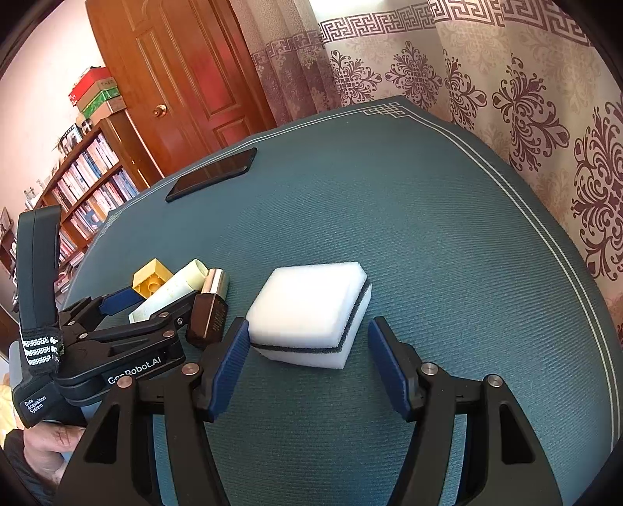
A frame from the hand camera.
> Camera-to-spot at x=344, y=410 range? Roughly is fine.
4 in.
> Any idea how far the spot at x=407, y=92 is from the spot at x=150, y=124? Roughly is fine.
49 in.
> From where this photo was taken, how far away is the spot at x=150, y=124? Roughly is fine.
36 in.
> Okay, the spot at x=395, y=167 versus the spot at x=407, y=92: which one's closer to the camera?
The spot at x=395, y=167.
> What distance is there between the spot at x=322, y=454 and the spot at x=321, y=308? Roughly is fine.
3 in.
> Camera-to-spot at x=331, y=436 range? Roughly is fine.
4 in.
